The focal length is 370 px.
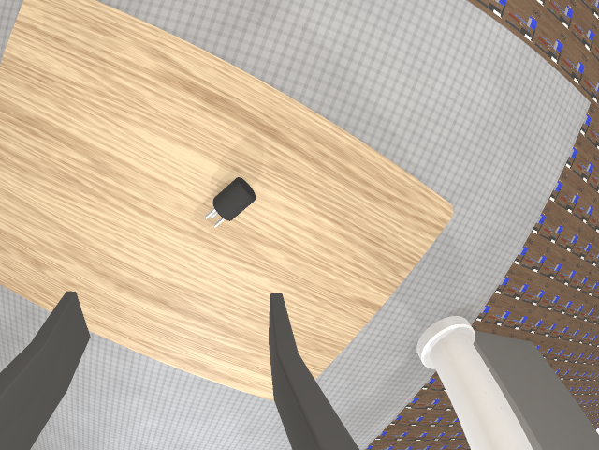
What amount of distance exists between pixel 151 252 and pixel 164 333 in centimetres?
12.1

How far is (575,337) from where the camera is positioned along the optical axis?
1754mm

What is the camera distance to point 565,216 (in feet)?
4.363

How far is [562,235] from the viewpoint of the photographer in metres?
1.373

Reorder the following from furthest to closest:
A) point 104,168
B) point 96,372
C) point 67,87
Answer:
point 96,372 > point 104,168 > point 67,87

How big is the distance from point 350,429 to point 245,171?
1.635ft

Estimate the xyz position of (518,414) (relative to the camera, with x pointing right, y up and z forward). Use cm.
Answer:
(81.9, -68.3, 107.7)

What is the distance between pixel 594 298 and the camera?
1628mm

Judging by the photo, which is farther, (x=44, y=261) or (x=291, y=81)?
(x=44, y=261)

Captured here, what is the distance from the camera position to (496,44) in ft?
1.101

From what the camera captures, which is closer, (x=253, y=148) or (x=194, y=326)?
(x=253, y=148)

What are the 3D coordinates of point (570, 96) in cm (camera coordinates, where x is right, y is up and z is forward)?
(35.4, 16.3, 37.1)

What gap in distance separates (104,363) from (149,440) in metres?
0.211

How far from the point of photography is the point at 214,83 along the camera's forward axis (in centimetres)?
32.0

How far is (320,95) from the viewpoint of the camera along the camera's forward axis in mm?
340

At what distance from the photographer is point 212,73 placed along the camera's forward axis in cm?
31.6

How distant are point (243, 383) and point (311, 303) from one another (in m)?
0.171
